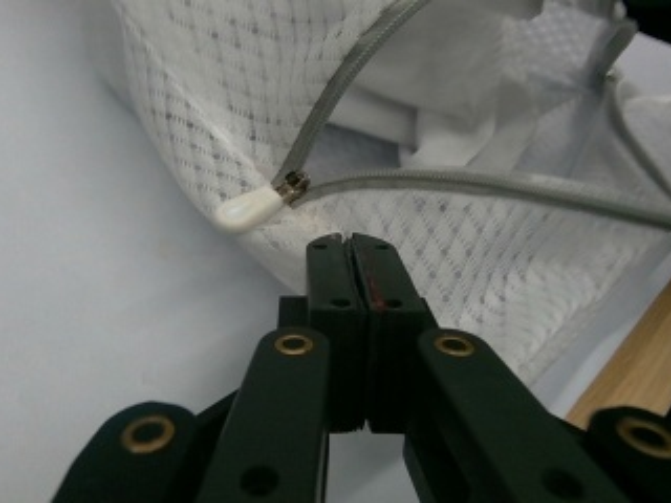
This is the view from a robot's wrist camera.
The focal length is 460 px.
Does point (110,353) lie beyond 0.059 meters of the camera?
Yes.

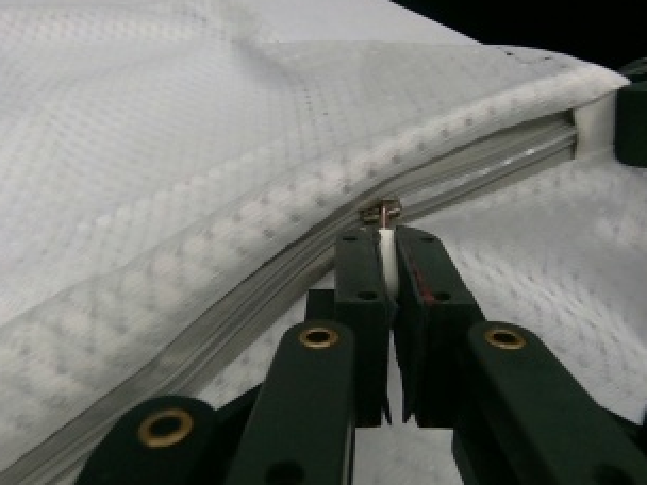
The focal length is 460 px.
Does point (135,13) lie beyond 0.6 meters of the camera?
No.

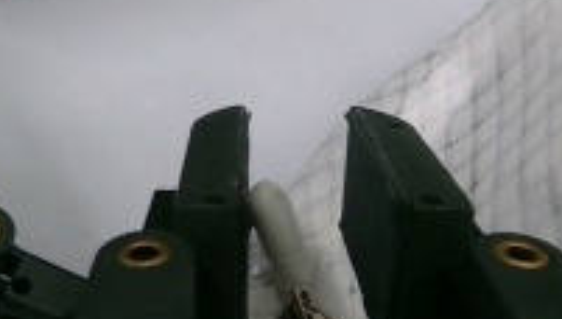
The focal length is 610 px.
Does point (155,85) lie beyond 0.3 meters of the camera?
No.

